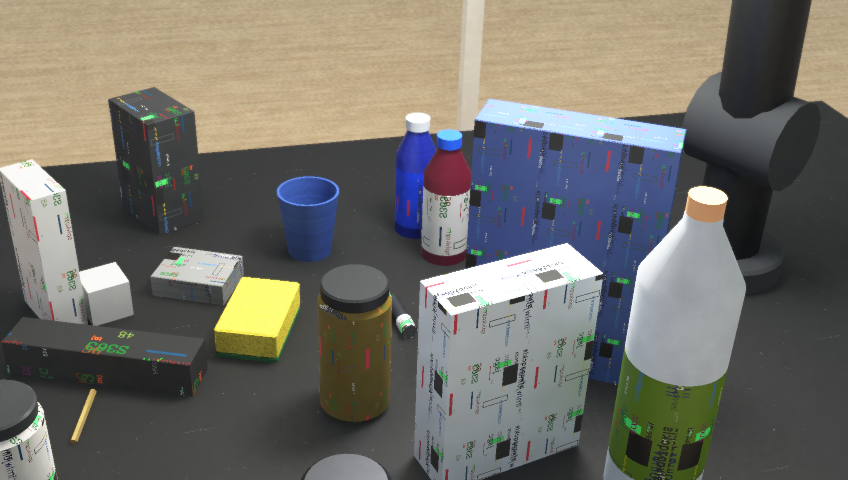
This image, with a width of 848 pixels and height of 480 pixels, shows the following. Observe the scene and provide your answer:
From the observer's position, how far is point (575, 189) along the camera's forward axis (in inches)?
39.00

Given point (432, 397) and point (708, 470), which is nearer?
point (432, 397)

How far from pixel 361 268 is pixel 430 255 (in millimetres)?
294

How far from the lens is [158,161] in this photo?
127.2cm

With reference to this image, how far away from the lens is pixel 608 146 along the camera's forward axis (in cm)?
95.8

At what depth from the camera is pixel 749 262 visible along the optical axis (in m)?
1.245

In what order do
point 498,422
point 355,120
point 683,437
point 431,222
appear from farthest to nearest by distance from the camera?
point 355,120
point 431,222
point 498,422
point 683,437

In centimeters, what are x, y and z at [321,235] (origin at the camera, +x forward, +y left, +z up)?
(125.9, 12.6, 0.6)

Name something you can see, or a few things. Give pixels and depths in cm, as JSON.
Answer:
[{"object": "box", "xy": [504, 362], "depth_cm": 89.7}, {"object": "battery", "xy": [402, 318], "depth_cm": 115.1}]

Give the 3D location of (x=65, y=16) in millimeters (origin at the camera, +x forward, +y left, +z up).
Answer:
(3998, 1405, 876)

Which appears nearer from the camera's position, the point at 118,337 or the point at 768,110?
the point at 118,337

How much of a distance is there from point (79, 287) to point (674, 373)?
65.1 centimetres

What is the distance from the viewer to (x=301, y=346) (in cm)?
112.9

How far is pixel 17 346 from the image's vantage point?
3.449ft

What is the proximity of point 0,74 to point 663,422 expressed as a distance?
3.170 metres

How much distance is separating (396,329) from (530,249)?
0.681 feet

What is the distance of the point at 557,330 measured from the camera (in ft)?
2.984

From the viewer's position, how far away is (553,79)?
360.0cm
